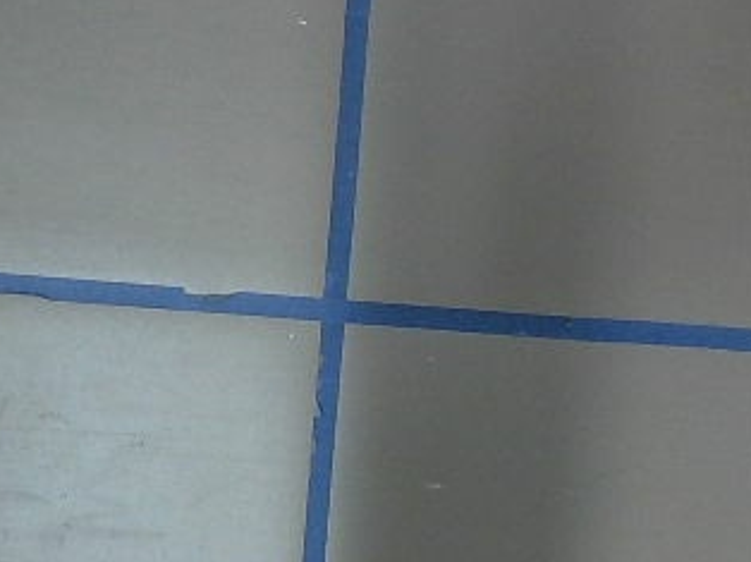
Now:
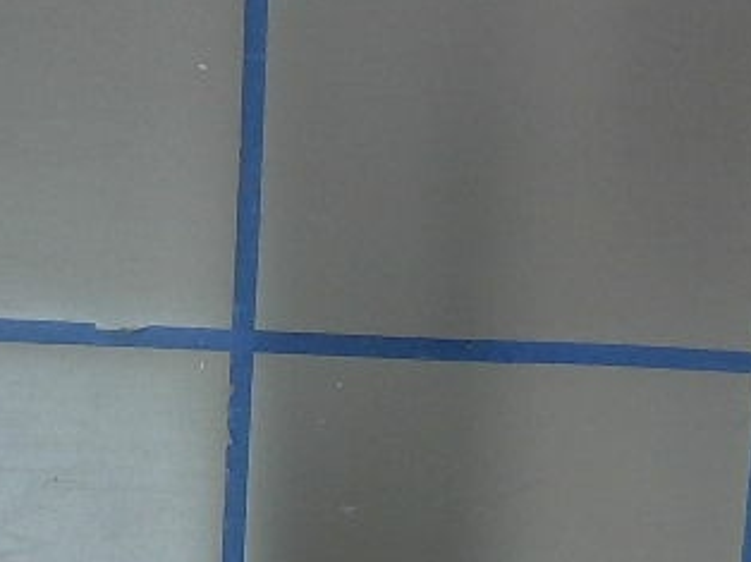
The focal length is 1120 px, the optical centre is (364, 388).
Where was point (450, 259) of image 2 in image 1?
[554, 232]
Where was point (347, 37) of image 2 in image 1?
out of view
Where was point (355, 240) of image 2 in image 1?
[454, 209]
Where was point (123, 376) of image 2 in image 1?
[211, 343]
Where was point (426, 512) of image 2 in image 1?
[516, 493]
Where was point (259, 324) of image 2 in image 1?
[352, 293]
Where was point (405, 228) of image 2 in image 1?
[507, 198]
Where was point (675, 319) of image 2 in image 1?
out of view
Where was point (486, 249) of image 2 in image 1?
[592, 223]
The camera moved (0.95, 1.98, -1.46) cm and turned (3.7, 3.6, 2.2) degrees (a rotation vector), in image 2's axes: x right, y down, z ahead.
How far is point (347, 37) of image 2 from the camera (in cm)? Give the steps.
Match in image 1: out of view, so can't triangulate
Depth: about 47.5 cm
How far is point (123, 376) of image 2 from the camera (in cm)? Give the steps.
Match in image 1: (211, 343)
Lens distortion: small
Corrected for the turn = (211, 343) rotated by (-3.7, -3.6, -2.2) degrees = (138, 423)
Shift in y = 423 - 376 = 47 px
Pixels from centre = 423 - 388 = 35 px
Depth = (focal length * move down - pixels from centre * move ahead) / shift = (1120 * 1.98 - 35 * (-1.46)) / 47 = (2217.6 - (-51.1)) / 47 = 2268.7 / 47 = 48.3 cm
